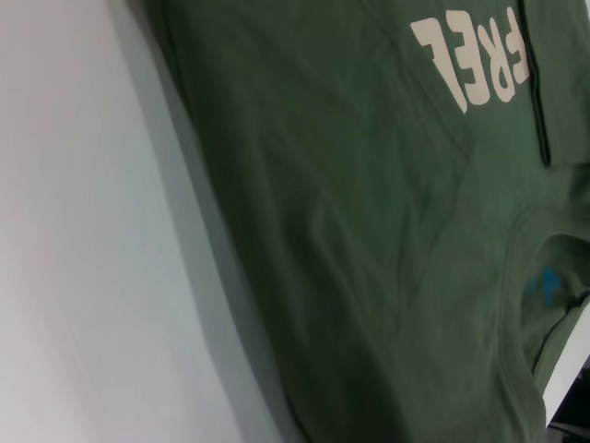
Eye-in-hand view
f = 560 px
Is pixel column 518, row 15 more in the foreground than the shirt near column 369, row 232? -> No.
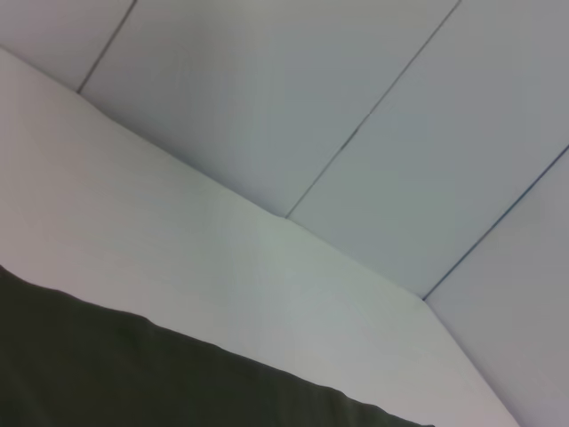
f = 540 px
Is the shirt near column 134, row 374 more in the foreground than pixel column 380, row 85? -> Yes.
